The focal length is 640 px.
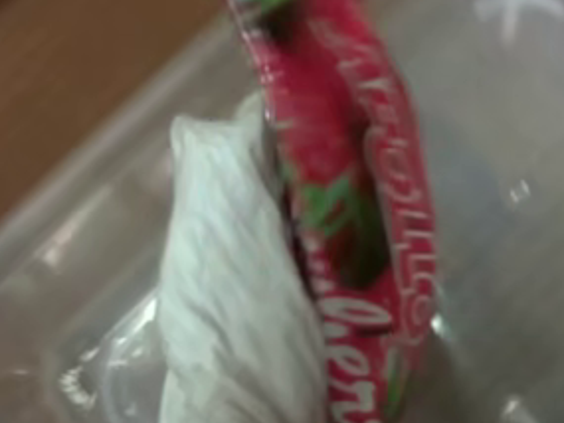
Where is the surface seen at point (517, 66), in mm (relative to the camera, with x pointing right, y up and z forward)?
(106, 65, 285)

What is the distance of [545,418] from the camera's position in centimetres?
24.8

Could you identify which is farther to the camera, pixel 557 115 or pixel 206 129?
pixel 557 115

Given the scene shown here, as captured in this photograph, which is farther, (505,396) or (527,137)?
(527,137)

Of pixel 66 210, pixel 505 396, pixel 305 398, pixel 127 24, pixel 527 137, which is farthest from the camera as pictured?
pixel 127 24

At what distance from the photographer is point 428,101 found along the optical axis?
28.8cm

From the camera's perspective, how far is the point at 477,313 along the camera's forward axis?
26.3 centimetres

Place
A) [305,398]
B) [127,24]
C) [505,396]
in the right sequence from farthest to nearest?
[127,24], [505,396], [305,398]

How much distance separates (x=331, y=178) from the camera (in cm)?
9.0

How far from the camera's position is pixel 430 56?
0.962 ft

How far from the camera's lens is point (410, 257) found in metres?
0.09

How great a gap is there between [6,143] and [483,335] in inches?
9.72

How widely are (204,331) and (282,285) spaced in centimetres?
1.3

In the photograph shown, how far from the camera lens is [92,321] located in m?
0.29

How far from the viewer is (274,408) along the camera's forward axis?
8.3cm

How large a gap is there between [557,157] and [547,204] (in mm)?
22

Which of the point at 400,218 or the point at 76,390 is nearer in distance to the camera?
the point at 400,218

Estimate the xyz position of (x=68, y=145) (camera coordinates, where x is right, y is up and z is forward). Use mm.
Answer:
(-104, 32, 323)

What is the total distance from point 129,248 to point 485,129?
0.17 m

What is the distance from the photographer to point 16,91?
336mm

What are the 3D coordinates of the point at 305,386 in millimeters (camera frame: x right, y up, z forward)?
(3, -23, 84)

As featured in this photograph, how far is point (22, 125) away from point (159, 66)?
0.07m
